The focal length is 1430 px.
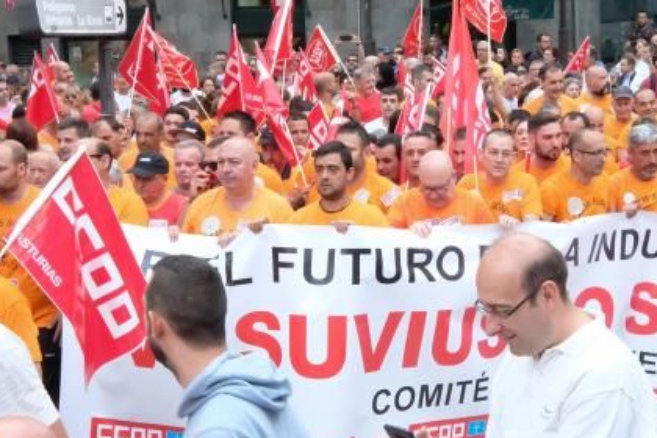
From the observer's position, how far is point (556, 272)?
355cm

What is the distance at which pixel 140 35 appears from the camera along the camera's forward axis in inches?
539

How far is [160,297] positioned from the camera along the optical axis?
334cm

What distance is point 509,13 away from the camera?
23894mm

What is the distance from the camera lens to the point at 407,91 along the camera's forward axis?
40.3 feet

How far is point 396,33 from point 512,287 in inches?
827

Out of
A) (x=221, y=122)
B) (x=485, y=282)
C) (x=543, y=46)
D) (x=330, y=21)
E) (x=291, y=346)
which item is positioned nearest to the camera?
(x=485, y=282)

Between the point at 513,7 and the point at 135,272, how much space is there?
1937 centimetres

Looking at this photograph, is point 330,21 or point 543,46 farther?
point 330,21

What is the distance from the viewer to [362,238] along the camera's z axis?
6.75m

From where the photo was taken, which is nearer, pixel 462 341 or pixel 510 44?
pixel 462 341

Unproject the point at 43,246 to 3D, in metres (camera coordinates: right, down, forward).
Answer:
(-1.00, 0.10, 5.13)

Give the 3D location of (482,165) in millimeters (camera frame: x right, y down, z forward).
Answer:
(912, -320, 8443)

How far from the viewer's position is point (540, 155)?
30.1ft

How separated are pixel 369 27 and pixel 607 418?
2095 centimetres

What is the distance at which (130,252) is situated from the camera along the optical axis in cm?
525

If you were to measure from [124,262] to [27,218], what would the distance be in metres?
0.40

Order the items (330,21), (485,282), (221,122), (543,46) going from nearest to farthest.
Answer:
(485,282)
(221,122)
(543,46)
(330,21)

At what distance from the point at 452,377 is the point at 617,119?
5.51 m

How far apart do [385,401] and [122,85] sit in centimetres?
925

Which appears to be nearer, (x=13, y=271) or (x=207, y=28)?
(x=13, y=271)

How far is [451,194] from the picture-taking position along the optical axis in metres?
7.67

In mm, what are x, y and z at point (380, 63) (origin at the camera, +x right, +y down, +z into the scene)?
(653, -1937, 17799)
